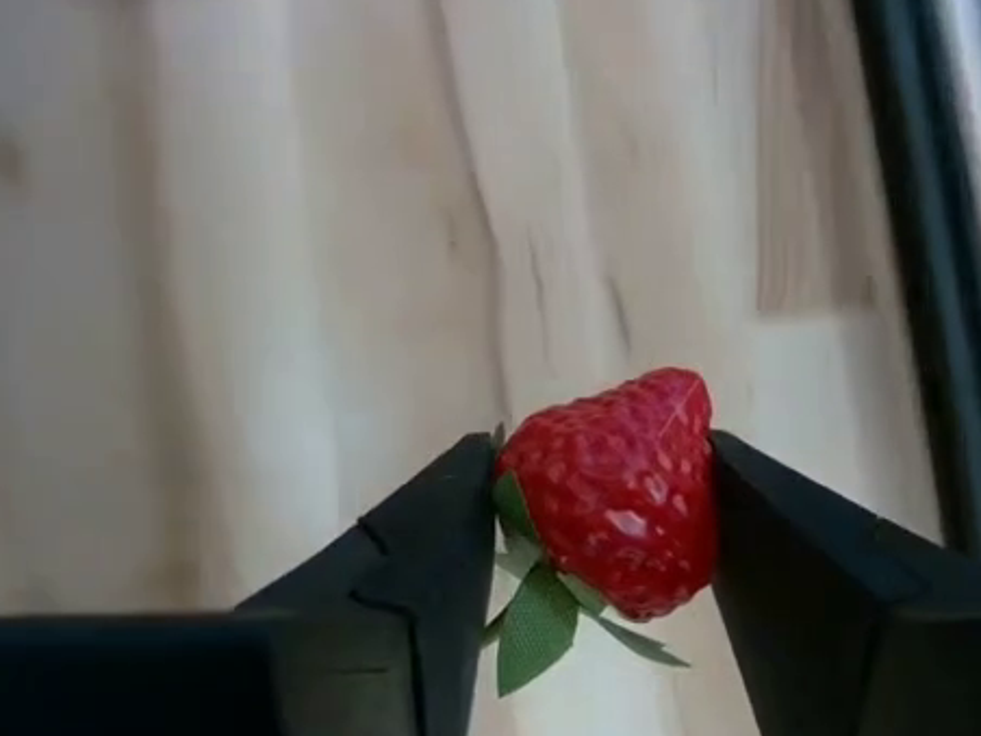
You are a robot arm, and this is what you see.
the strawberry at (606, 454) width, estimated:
0.025 m
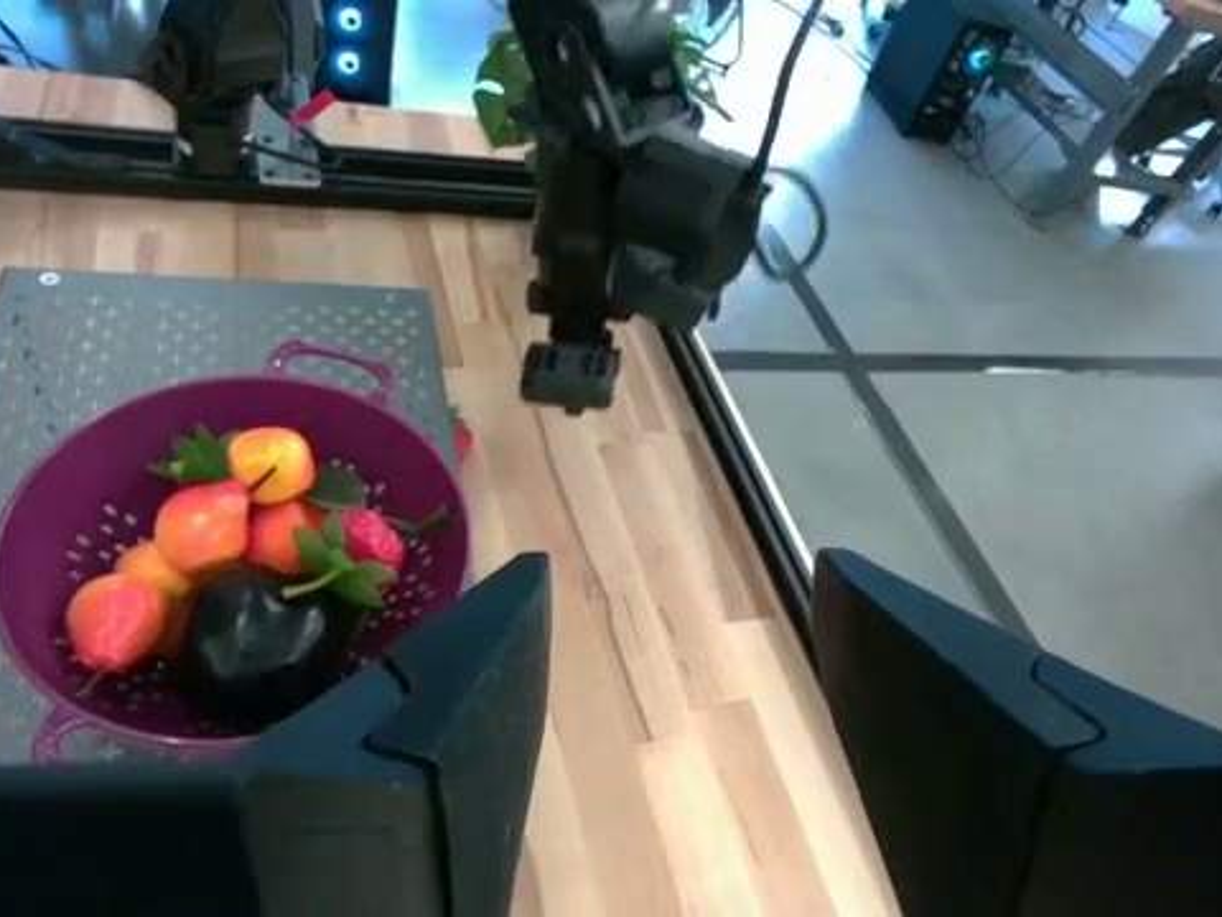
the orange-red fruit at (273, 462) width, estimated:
0.029 m
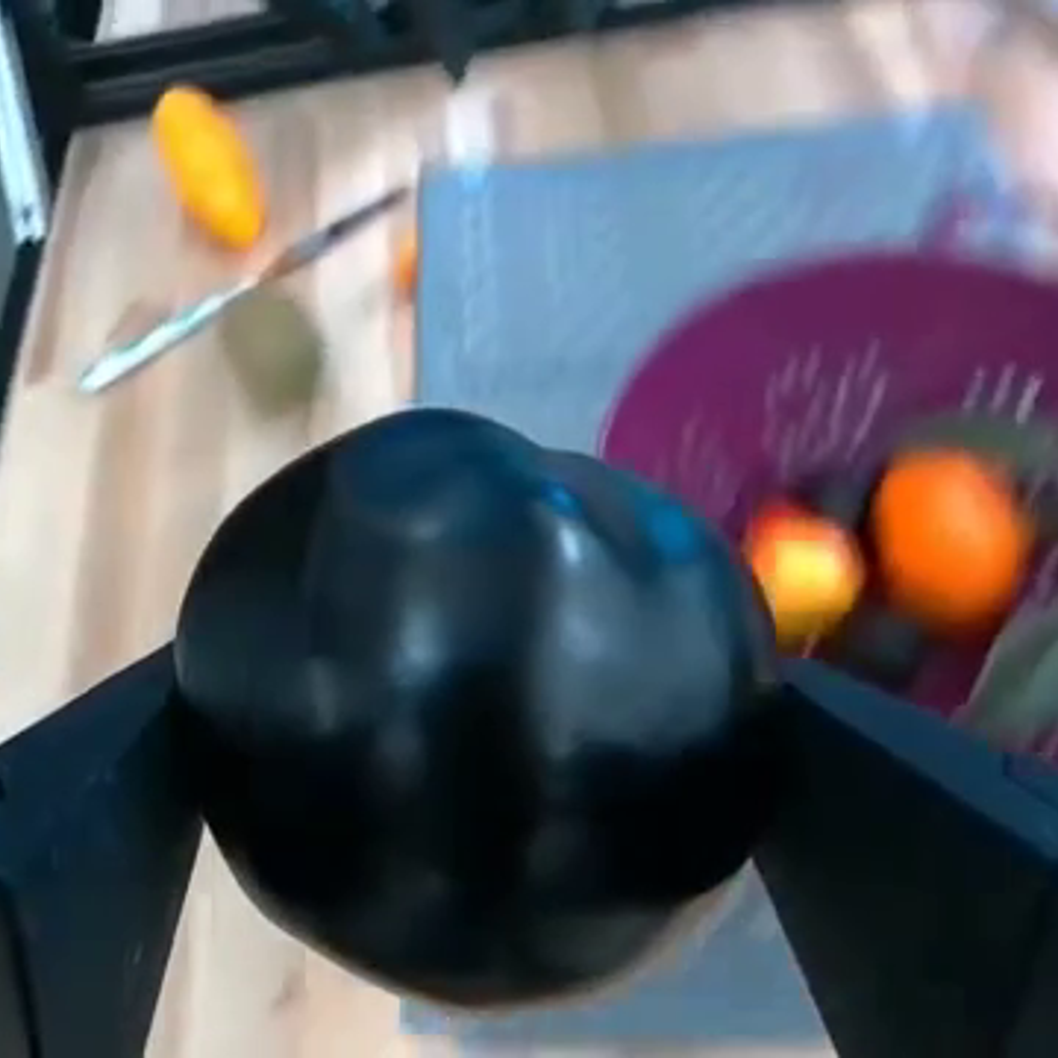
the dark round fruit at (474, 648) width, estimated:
0.057 m
